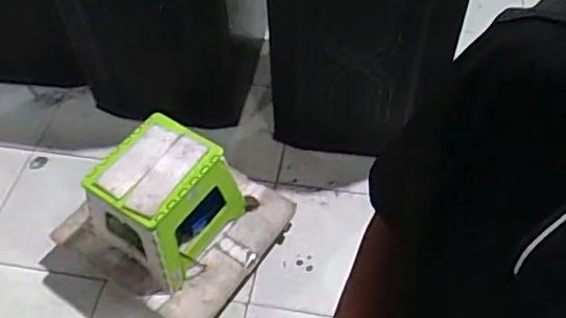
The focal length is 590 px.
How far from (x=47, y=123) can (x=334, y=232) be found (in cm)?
100.1

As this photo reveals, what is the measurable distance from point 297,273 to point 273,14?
77.6 centimetres

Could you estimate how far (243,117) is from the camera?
1.927m

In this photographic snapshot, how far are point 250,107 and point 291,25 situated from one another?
0.427 metres

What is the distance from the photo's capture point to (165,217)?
1.331 m

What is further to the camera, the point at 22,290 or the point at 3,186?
the point at 3,186

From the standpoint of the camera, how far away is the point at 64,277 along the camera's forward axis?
5.146 feet

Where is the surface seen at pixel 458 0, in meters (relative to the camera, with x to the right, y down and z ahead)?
(0.413, -0.372, 1.396)

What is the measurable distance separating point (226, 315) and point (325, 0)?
80.9 centimetres

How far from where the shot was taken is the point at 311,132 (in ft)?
6.013

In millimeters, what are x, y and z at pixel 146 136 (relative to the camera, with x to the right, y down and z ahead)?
(-324, -53, 1413)

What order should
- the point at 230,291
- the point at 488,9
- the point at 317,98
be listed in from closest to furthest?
the point at 230,291, the point at 317,98, the point at 488,9

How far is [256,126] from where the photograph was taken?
189.7cm

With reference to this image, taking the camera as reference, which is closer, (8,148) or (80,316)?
(80,316)

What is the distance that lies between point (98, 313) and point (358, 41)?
961 millimetres

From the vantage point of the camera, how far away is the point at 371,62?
1.520 metres

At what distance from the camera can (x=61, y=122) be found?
76.69 inches

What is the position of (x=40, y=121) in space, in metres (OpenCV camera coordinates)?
(-0.793, -0.121, 1.940)

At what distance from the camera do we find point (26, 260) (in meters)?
1.627

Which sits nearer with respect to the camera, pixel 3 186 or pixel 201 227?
pixel 201 227

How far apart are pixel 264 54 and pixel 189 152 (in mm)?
902

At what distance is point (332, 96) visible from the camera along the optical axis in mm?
1691

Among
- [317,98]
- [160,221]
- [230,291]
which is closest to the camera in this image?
[160,221]
